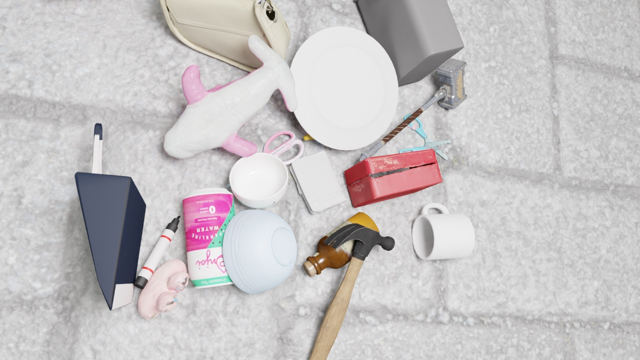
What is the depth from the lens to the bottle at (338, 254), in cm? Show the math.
Edges: (308, 275), (368, 215)
True span parallel to the image plane ≈ 16.3 cm
Span in the image = √((368 − 308)² + (275 − 215)²) = 85 px
Focal length ≈ 460 px
Depth = focal length × true span ÷ span in the image = 460 × 16.3 ÷ 85 = 88.2 cm
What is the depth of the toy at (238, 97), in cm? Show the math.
Edges: (164, 150), (286, 63)
True span parallel to the image plane ≈ 27.3 cm
Span in the image = √((286 − 164)² + (150 − 63)²) = 150 px
Depth = focal length × true span ÷ span in the image = 460 × 27.3 ÷ 150 = 83.7 cm
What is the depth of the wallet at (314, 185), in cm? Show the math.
Edges: (305, 156), (328, 208)
True span parallel to the image plane ≈ 11.4 cm
Span in the image = √((328 − 305)² + (208 − 156)²) = 57 px
Depth = focal length × true span ÷ span in the image = 460 × 11.4 ÷ 57 = 92.0 cm
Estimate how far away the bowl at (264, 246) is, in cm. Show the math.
Edges: (258, 209), (258, 293)
True span parallel to the image plane ≈ 14.6 cm
Span in the image = 293 − 209 = 84 px
Depth = focal length × true span ÷ span in the image = 460 × 14.6 ÷ 84 = 80.0 cm
